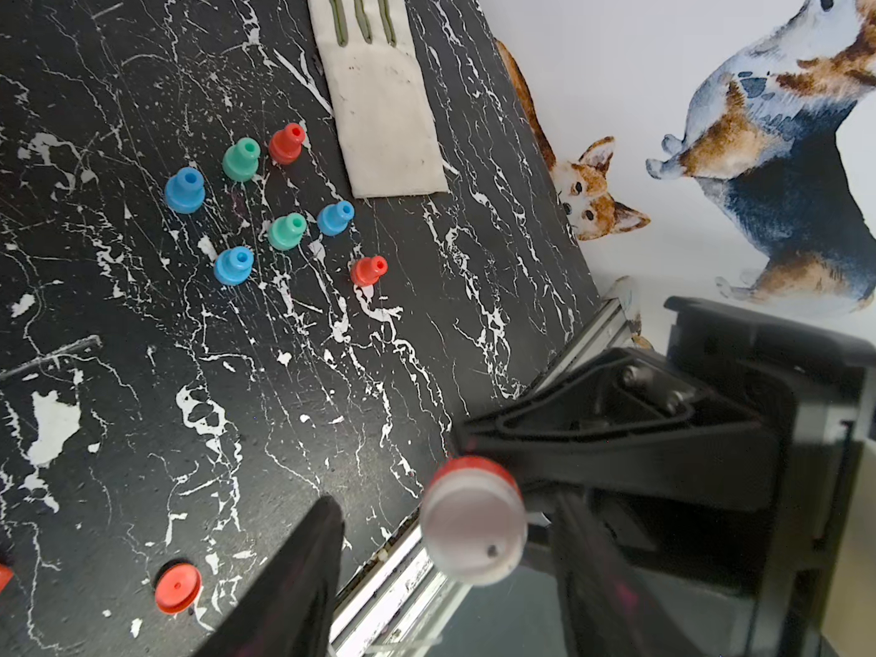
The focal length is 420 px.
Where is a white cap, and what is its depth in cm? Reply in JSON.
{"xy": [474, 512], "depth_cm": 9.9}
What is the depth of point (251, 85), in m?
0.386
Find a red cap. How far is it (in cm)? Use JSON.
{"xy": [286, 140], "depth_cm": 36.2}
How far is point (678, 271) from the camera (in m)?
0.637
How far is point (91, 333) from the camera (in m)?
0.280
